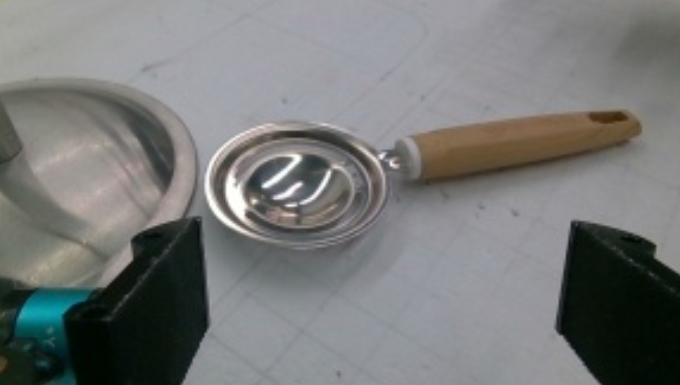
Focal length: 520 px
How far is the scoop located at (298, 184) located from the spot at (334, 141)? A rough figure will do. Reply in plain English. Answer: About 1 inch apart.
